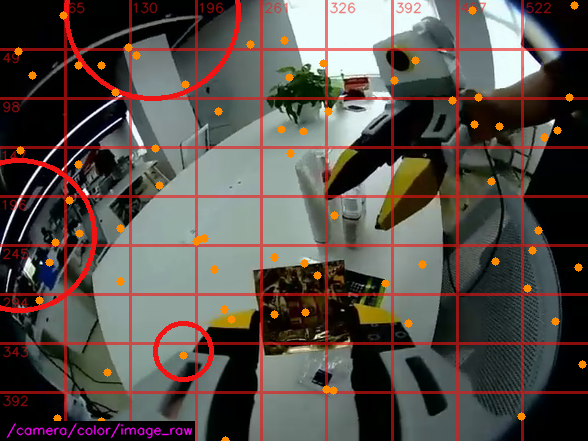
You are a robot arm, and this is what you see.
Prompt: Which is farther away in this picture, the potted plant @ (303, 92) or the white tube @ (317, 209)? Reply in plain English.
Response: Of the potted plant @ (303, 92) and the white tube @ (317, 209), the one with the larger depth is the potted plant.

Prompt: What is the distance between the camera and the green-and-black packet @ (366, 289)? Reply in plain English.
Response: In this image, the depth of the green-and-black packet @ (366, 289) is roughly 10.8 in.

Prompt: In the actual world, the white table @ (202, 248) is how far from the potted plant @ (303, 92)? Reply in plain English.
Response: The segment joining the white table @ (202, 248) and the potted plant @ (303, 92) has a length of 32.6 in.

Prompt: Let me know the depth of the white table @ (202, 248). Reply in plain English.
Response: Judging by eye, the white table @ (202, 248) is 17.4 in from the camera.

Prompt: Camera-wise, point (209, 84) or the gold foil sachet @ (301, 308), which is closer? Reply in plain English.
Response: When point (209, 84) and the gold foil sachet @ (301, 308) are compared by distance to the camera, the closer is the gold foil sachet @ (301, 308).

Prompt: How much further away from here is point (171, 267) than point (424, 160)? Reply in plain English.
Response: The distance from the camera to point (171, 267) minus the distance to point (424, 160) comes out to 13.2 in.

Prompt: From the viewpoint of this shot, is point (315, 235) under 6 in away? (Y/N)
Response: N

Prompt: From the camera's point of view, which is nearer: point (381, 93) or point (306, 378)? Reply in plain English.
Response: Between point (381, 93) and point (306, 378), the one that comes first in depth is point (306, 378).

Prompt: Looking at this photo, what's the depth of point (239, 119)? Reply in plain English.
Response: From the viewpoint of this photo, point (239, 119) is 109.9 in away.

